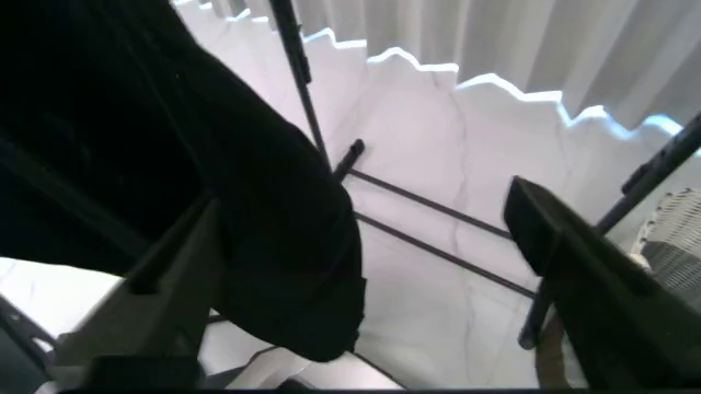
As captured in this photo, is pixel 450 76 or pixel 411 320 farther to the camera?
pixel 450 76

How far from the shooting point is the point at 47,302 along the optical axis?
114.0cm

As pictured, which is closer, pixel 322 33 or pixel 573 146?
pixel 573 146

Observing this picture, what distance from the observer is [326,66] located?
5.035ft

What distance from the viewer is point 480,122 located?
1275 millimetres

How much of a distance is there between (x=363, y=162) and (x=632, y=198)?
0.80 m

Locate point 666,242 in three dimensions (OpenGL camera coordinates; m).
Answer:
(0.627, -0.089, -0.687)

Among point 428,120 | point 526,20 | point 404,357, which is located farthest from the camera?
point 428,120

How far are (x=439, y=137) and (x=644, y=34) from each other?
61.9cm

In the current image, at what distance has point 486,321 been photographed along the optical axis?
0.95 m

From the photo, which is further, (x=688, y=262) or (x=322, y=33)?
(x=322, y=33)

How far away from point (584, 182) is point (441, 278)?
1.822ft

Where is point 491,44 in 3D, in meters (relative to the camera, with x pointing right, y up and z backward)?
(0.504, 0.537, -1.238)

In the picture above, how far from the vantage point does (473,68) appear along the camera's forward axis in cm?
133.2

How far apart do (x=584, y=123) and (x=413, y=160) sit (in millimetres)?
598

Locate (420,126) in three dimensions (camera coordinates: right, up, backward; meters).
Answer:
(0.266, 0.260, -1.307)

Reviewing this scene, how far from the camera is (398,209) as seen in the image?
1153mm

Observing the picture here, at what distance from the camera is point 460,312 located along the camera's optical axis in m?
0.97

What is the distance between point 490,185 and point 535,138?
250mm

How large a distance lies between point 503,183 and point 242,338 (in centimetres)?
92.4

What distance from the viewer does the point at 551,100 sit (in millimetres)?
1264

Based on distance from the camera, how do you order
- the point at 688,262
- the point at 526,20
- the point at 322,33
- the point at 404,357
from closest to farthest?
the point at 688,262
the point at 404,357
the point at 526,20
the point at 322,33

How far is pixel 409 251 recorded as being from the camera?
3.540 ft
